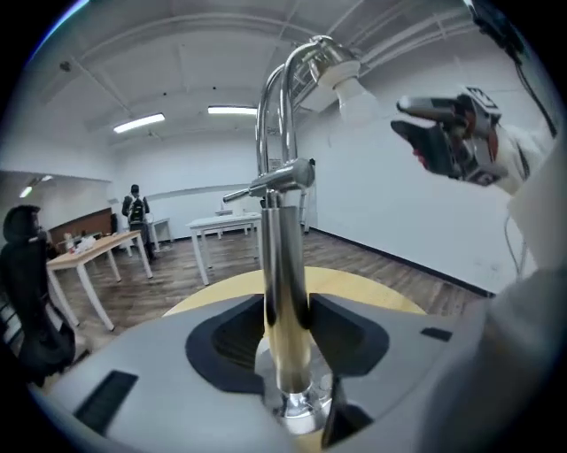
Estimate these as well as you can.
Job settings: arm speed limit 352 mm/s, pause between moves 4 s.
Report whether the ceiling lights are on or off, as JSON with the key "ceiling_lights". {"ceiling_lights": "on"}
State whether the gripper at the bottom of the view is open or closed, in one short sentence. The gripper is closed around the metal post.
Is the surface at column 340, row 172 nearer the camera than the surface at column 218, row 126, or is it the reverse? the surface at column 340, row 172
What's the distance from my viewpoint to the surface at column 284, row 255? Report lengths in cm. 8 cm
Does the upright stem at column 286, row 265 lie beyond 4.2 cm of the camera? yes
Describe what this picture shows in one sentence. A wide-angle view from a gripper shows a shiny chrome post with curved tubes and a white bulb-like end, in a white-walled room with tables, a person in the background and another gripper-like device at the right.
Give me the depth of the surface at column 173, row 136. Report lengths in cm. 276 cm
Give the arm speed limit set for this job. 352 mm/s
